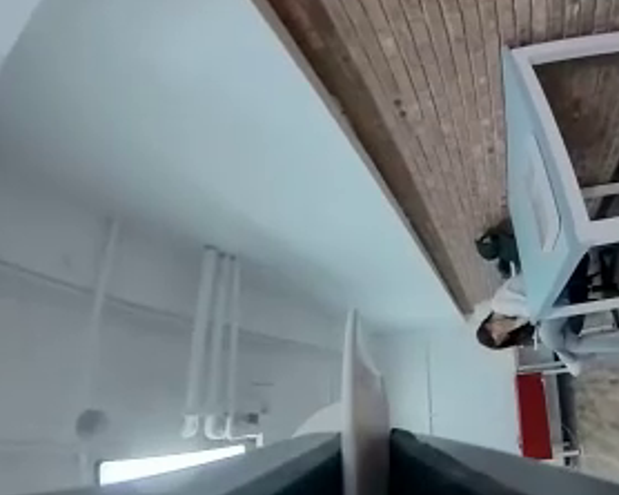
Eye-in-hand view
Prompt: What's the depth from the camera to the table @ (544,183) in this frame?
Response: From the viewpoint of this photo, the table @ (544,183) is 2.5 ft away.

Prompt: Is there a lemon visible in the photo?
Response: No, there is not.

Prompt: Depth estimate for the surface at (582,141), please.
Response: In this image, the depth of the surface at (582,141) is roughly 4.5 ft.

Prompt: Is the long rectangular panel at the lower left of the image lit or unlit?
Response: Lit.

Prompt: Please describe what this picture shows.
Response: The picture shows a sideways view of a pale-walled room with a wooden plank floor, a white-framed table, a dark-haired person near it, a red panel, and white pipes overhead.

